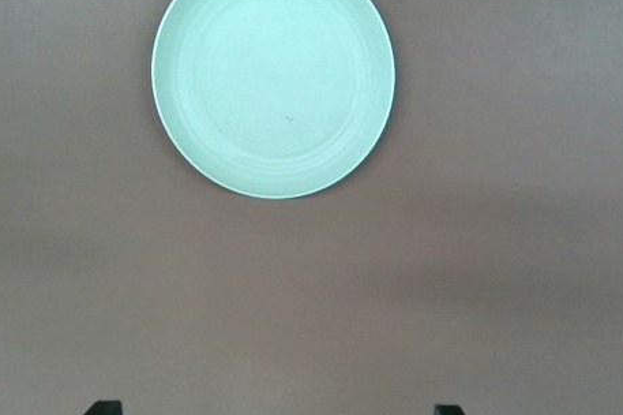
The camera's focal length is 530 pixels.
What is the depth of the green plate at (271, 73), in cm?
49.7
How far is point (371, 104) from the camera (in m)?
0.512
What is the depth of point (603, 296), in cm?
58.8
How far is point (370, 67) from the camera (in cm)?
50.2
